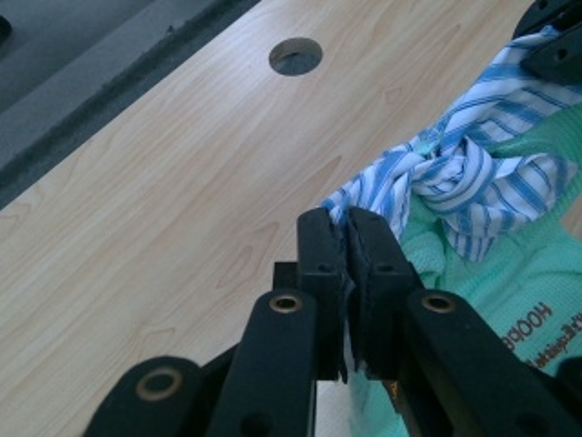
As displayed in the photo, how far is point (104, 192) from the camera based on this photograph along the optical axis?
31.6 centimetres

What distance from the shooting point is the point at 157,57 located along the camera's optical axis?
1200 mm

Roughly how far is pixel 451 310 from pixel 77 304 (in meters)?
0.276

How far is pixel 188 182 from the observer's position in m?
0.309

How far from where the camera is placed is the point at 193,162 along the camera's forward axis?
0.317 meters

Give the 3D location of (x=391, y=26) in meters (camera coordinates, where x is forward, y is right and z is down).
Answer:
(0.356, 0.092, -0.175)

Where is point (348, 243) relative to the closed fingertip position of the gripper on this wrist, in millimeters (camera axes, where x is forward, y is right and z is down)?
(-17, 3, -2)

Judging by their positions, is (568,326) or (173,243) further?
(173,243)

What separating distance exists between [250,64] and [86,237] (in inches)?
7.96

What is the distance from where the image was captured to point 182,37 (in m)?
1.228

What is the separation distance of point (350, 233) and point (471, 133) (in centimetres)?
5.5

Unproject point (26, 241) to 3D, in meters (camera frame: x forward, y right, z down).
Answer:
(0.304, -0.203, 0.017)

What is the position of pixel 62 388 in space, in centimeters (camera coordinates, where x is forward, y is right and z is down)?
(25.0, -14.4, 10.8)

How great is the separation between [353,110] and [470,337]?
0.281m

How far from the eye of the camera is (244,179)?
0.995ft

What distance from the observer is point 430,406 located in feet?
0.211

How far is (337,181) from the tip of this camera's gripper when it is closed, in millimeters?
183

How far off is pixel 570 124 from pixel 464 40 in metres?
0.249

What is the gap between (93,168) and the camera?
0.328 m

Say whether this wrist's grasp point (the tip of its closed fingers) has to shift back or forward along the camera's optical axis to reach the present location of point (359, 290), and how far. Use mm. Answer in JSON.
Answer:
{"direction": "back", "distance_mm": 31}

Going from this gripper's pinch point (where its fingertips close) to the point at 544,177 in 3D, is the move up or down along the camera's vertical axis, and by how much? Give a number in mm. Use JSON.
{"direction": "up", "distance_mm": 20}

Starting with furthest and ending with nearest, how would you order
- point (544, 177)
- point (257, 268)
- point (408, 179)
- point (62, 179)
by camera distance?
point (62, 179), point (257, 268), point (544, 177), point (408, 179)

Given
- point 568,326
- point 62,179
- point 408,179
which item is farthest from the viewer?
point 62,179

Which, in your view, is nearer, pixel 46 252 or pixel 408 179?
pixel 408 179

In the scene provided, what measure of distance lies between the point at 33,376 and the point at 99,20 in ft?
4.475

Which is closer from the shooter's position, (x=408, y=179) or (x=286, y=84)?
(x=408, y=179)

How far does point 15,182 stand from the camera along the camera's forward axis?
1085 millimetres
